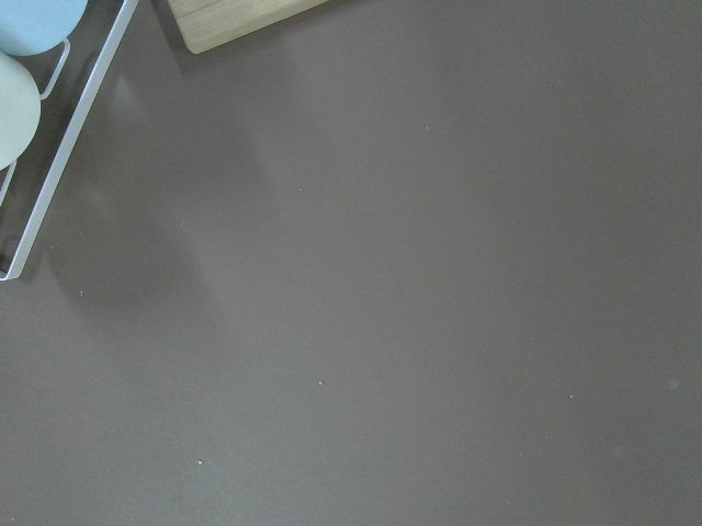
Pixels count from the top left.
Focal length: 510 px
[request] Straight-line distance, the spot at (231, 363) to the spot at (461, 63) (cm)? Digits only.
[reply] 26.9
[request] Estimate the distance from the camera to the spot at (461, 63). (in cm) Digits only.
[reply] 35.5
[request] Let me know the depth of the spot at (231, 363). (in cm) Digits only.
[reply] 37.3
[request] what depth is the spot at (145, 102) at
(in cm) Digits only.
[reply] 35.5
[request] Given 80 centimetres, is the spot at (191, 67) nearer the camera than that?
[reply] yes
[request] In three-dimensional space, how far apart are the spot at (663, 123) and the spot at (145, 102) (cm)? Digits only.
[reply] 36.5
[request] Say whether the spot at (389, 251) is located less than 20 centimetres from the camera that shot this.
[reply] no
